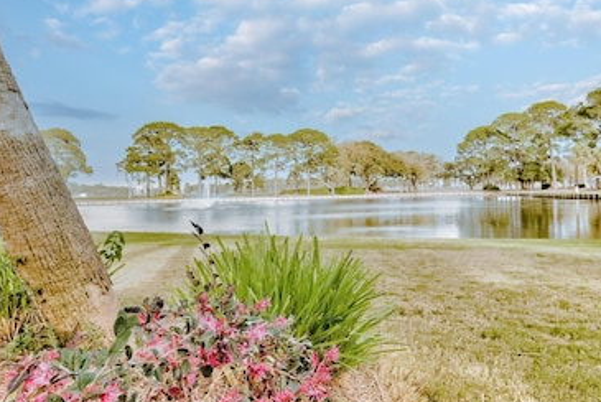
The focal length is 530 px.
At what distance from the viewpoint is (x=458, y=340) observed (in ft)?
12.3

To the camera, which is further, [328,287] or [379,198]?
[379,198]

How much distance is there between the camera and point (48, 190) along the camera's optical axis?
1840 mm

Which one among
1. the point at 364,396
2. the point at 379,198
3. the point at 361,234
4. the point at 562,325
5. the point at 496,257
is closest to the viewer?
the point at 364,396

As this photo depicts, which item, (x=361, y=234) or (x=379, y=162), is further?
(x=379, y=162)

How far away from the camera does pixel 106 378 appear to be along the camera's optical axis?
3.73ft

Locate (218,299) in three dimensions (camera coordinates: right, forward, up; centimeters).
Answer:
(-25, 167, -30)

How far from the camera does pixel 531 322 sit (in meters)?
4.22

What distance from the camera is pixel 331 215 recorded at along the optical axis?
26.5 metres

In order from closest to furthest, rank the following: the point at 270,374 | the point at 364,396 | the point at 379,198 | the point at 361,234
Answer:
the point at 270,374, the point at 364,396, the point at 361,234, the point at 379,198

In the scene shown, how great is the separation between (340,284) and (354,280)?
85 mm

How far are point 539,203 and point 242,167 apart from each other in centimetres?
3513

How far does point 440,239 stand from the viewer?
11995 mm

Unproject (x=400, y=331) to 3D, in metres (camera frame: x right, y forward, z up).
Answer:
(0.75, 3.99, -0.98)

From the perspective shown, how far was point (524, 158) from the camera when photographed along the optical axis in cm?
6153

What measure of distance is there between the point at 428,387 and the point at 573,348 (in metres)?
1.36

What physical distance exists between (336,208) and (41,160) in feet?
107

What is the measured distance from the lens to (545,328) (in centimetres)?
400

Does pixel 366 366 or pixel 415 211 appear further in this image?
pixel 415 211

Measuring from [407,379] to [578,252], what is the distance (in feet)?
24.2

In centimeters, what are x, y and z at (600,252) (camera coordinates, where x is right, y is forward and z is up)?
(501, 879, -86)

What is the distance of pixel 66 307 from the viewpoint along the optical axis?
1.90 metres

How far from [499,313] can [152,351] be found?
387 cm
